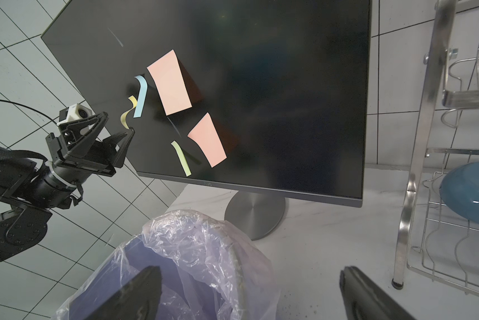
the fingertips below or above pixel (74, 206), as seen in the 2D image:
below
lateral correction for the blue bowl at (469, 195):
right
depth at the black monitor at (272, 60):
0.218 m
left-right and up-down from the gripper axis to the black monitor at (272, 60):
0.022 m right; 0.095 m up
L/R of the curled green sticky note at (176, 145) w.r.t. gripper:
left
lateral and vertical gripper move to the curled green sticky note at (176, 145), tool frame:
0.168 m left; 0.052 m down
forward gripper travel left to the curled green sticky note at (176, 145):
0.321 m
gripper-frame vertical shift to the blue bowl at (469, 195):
0.084 m down
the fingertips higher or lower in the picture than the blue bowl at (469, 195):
lower
